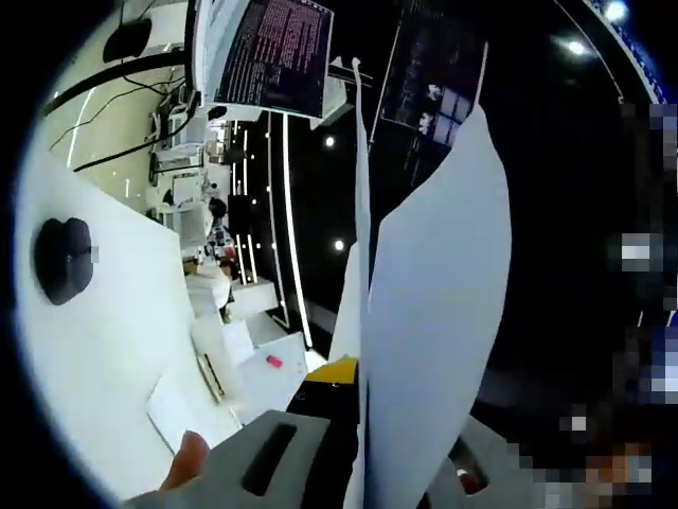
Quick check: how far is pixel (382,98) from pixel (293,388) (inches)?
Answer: 65.5
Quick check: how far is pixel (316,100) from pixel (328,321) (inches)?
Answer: 157.9
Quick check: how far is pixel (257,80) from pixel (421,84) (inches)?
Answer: 15.6
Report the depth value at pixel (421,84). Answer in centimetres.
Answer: 42.9
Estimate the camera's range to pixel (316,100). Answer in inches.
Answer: 14.2
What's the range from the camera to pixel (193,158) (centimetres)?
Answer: 250.7
